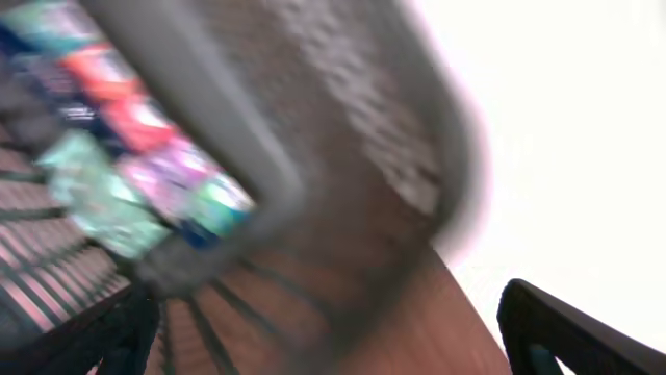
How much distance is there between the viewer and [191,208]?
1.189 feet

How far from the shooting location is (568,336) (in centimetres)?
7.2

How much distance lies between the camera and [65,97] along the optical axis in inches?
12.49

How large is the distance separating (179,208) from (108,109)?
0.12m

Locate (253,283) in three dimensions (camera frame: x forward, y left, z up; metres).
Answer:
(0.449, 0.102, -0.130)

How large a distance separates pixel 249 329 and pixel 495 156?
380 mm

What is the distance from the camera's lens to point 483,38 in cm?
33.3

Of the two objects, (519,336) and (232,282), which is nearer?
(519,336)

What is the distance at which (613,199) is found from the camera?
0.35 meters

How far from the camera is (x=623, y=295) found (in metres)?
0.41

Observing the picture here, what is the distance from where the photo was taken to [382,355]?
0.53 meters

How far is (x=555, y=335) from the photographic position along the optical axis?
0.250 feet

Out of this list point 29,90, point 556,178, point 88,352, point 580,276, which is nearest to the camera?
point 88,352

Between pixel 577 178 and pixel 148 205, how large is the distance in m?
0.45

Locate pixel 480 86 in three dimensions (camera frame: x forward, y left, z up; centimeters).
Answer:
(36.5, -16.3, 10.7)

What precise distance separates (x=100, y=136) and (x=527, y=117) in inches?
17.19

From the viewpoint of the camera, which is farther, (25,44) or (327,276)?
(327,276)

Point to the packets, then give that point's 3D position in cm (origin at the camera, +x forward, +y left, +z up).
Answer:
(135, 156), at (33.7, 19.4, 2.9)
